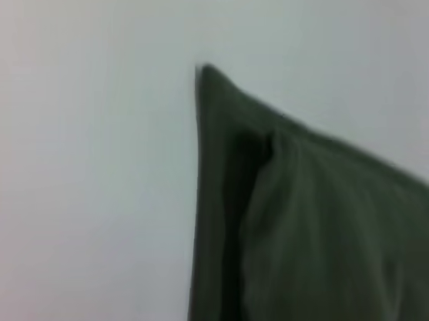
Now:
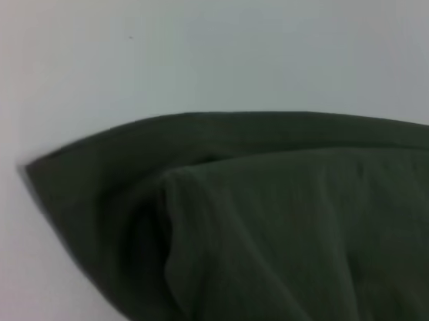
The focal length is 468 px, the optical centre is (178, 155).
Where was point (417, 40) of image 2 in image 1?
out of view
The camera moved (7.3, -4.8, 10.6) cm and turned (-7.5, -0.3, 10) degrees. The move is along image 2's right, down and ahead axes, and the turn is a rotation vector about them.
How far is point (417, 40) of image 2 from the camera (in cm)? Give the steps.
In image 1: out of view, so can't triangulate
Estimated depth ≈ 37.8 cm
